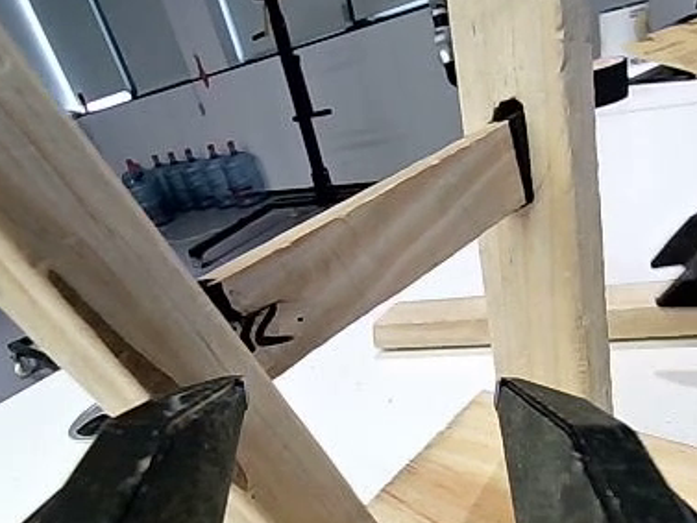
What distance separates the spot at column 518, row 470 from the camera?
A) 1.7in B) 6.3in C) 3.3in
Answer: C
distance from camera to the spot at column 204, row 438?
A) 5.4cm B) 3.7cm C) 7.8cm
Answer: C
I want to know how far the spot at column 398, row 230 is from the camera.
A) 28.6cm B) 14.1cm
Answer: B
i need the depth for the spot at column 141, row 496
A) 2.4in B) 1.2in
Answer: A
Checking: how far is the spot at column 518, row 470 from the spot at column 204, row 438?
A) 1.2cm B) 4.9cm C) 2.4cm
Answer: B
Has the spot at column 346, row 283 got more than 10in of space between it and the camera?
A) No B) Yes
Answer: A
